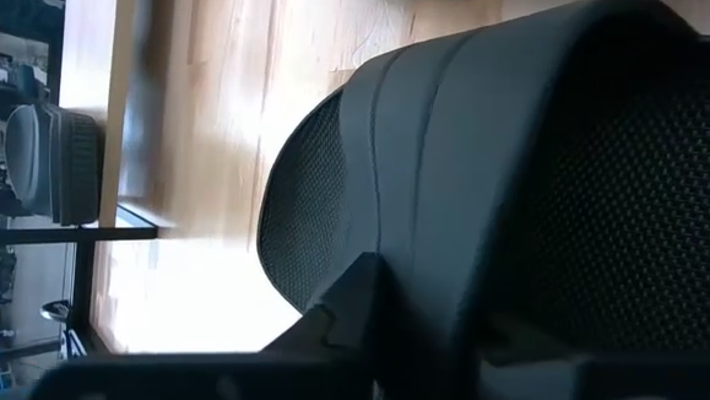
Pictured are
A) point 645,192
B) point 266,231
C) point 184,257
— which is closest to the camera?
point 645,192

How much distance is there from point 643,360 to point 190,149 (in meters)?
0.308

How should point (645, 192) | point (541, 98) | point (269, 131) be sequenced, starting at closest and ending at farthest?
1. point (541, 98)
2. point (645, 192)
3. point (269, 131)

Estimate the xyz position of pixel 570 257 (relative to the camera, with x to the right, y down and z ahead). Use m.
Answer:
(0.056, 0.015, 0.102)

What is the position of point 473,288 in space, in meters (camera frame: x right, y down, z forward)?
(0.022, 0.016, 0.072)

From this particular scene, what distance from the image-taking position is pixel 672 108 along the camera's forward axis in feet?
0.294

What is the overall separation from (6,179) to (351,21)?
1.168 feet

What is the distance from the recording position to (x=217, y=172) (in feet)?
0.885

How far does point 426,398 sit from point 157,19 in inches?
15.28

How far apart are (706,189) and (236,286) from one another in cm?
23.1

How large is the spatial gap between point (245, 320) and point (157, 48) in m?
0.259

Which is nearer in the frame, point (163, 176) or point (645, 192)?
point (645, 192)

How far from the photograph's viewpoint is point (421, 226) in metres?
0.084

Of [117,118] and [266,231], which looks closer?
[266,231]

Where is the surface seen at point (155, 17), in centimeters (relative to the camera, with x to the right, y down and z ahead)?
(-18.1, -16.4, 35.7)

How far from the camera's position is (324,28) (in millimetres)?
197

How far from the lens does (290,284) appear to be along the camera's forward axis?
0.170 m

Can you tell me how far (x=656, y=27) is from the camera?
0.079 metres

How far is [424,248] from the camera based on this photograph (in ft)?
0.271

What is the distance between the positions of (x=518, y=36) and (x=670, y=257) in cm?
6.3

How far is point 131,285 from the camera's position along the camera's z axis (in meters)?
0.385

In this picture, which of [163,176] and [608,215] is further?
[163,176]

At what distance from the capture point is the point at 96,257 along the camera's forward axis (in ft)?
1.574
